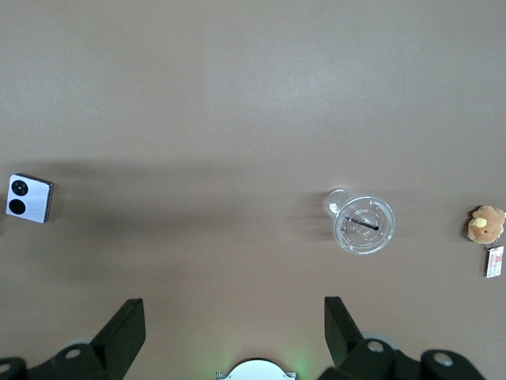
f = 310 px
Width-wise, the phone comes in at 8.0 centimetres.
